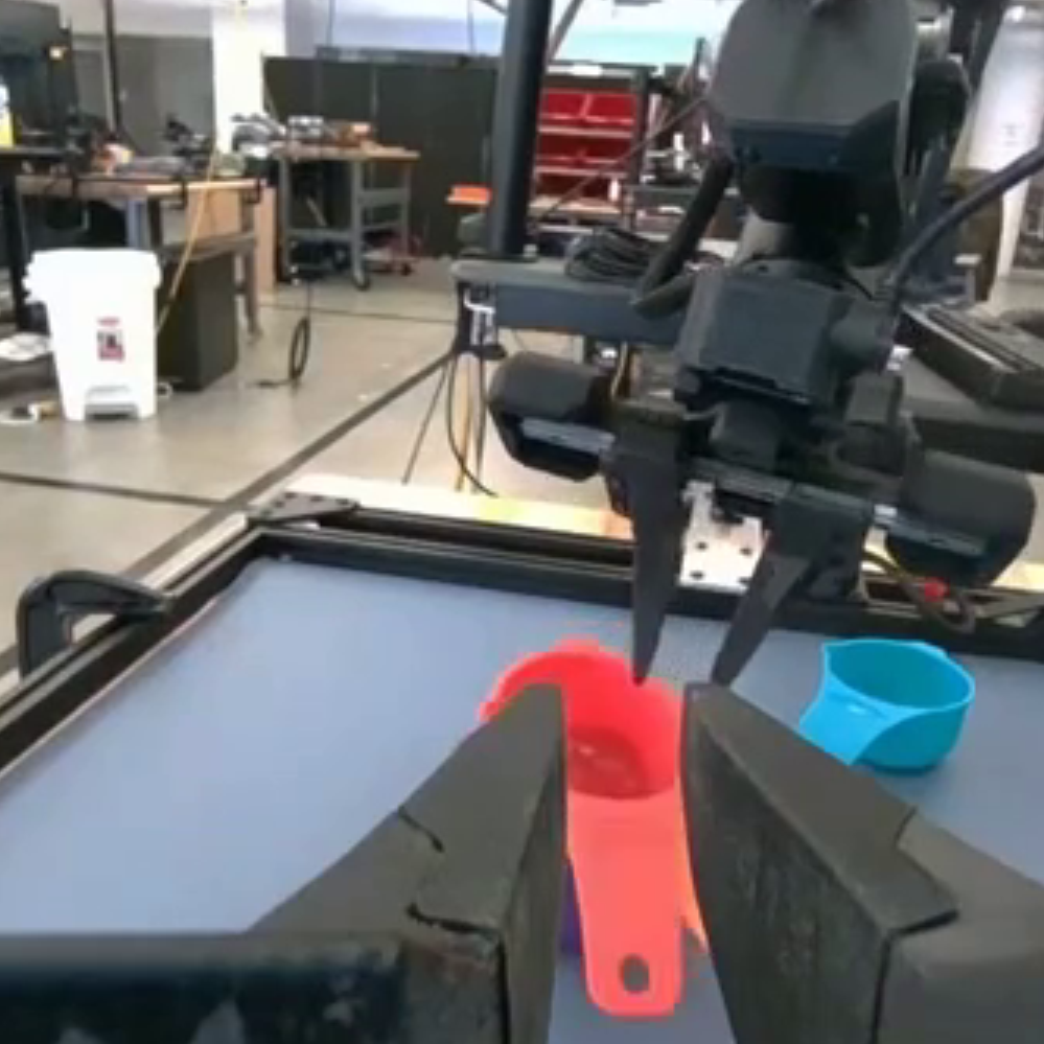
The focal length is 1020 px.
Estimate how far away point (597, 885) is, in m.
0.310
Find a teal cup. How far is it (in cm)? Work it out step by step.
Pixel: (882, 722)
Edge pixels: (822, 684), (960, 726)
Span in the image = √((960 − 822)² + (726 − 684)²) = 144 px
Physical span ≈ 6.9 cm
Depth = focal length × physical span ÷ span in the image = 1020 × 6.9 ÷ 144 = 48.9 cm
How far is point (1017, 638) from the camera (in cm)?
60.4
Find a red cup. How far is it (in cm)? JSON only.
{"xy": [625, 873], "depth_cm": 31.4}
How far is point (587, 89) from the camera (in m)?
5.130
